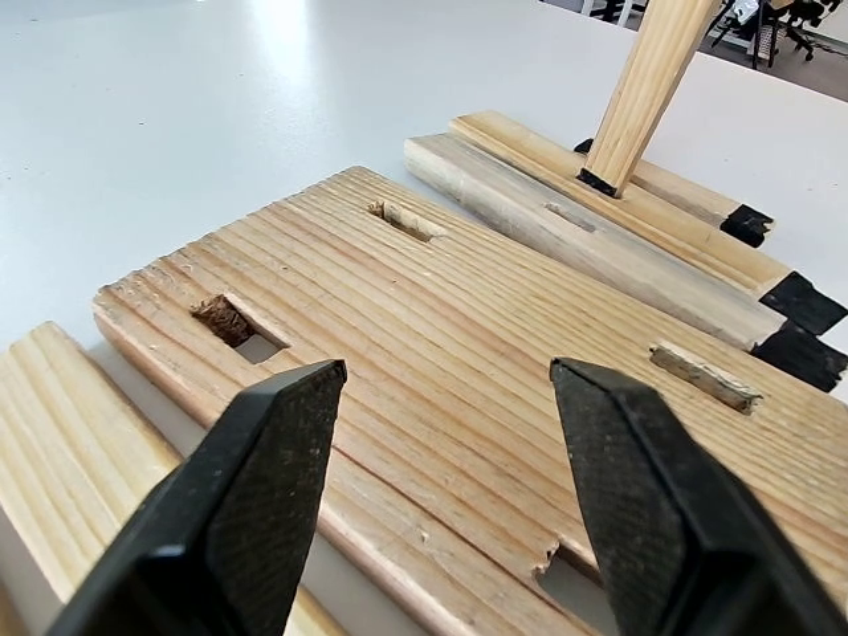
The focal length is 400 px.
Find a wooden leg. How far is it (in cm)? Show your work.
Position in the image: (672, 29)
Endpoints: (622, 76), (669, 100)
Apparent size = sqrt((669 - 622)^2 + (100 - 76)^2) = 53 px
Physical size ≈ 2.8 cm
Depth = focal length * physical size / apparent size = 400 * 2.8 / 53 = 21.1 cm
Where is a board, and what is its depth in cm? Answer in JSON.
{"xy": [452, 502], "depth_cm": 11.4}
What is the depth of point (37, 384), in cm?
13.0
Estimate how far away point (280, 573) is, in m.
0.068
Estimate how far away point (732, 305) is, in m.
0.193
